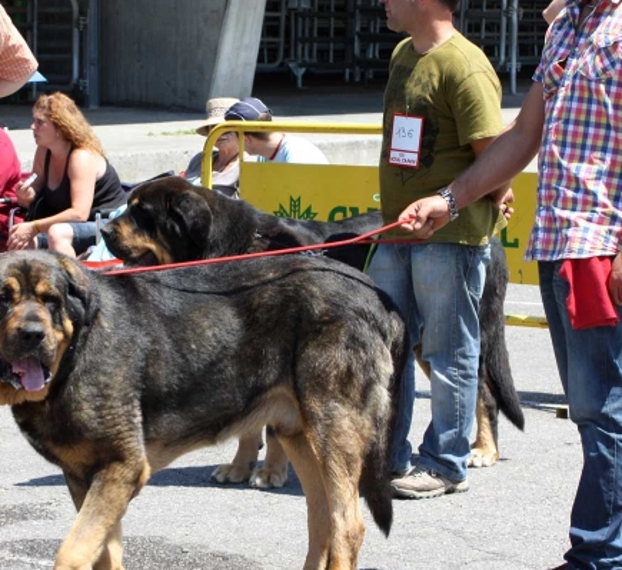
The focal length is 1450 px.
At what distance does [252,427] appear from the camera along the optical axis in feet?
15.9

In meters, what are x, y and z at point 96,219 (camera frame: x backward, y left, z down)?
(-8.80, 1.30, -0.40)

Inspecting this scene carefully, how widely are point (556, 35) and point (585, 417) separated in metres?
1.21

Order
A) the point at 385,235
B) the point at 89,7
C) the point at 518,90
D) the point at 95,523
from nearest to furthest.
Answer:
the point at 95,523, the point at 385,235, the point at 89,7, the point at 518,90

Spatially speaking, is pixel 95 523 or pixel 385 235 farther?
pixel 385 235

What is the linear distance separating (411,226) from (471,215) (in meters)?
0.72

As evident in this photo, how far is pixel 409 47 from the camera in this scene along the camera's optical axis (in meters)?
5.99

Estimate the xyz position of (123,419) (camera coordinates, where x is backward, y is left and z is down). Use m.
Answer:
(-4.50, 0.58, 0.42)

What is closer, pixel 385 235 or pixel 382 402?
pixel 382 402

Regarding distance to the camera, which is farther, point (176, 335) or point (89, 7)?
point (89, 7)

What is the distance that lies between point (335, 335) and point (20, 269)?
104 cm

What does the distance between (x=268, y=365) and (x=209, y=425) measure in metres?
0.27

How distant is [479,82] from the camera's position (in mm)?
5689

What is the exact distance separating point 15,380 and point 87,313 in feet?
1.06

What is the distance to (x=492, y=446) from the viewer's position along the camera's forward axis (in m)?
6.66

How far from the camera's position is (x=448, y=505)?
6012 millimetres

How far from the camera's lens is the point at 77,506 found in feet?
15.1

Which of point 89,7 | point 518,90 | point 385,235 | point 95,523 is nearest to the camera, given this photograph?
point 95,523

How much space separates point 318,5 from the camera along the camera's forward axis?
24.4 meters

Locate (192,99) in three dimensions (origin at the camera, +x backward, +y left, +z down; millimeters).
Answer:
(-18425, 1509, -2364)

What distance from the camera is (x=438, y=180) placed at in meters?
5.77

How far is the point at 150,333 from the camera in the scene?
4.69 metres

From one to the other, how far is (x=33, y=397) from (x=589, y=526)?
177 centimetres
